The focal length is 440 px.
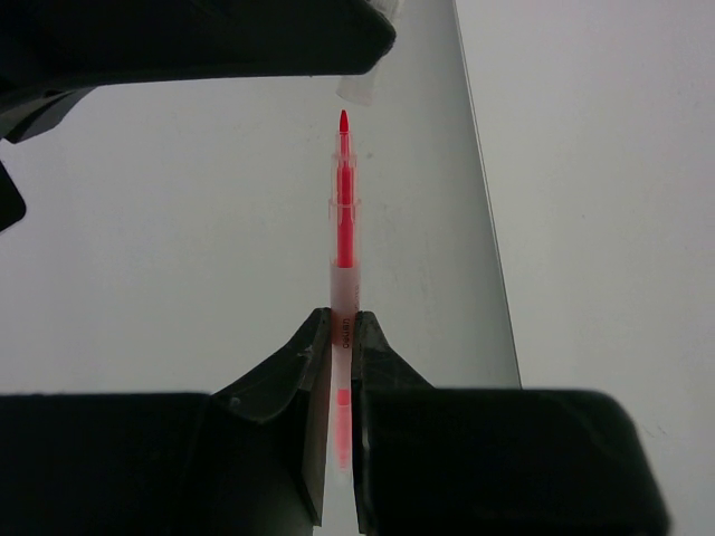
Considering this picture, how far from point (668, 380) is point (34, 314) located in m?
0.724

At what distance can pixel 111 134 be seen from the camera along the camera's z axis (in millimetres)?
604

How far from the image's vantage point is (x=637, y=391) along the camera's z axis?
342 millimetres

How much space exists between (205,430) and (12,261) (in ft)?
2.348

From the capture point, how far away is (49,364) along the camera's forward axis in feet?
1.934

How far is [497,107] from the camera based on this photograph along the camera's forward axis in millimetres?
502

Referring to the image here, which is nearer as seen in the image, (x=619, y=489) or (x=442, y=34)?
(x=619, y=489)

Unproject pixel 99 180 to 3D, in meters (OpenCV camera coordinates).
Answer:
(-0.362, -0.130, 0.601)

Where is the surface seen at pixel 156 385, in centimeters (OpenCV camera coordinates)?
(-28.1, 15.4, 59.8)

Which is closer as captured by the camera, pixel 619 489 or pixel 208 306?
pixel 619 489

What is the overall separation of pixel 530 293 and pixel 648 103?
0.807ft

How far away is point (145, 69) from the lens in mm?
105

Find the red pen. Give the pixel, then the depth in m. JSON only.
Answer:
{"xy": [346, 222], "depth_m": 0.129}

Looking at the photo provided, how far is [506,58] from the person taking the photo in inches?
18.19

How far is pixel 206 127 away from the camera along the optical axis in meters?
0.615

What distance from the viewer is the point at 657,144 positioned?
0.940 ft

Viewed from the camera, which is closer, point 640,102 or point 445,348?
point 640,102

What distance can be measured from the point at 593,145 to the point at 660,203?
0.268 feet

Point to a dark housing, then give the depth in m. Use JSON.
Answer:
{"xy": [201, 39], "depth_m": 0.102}
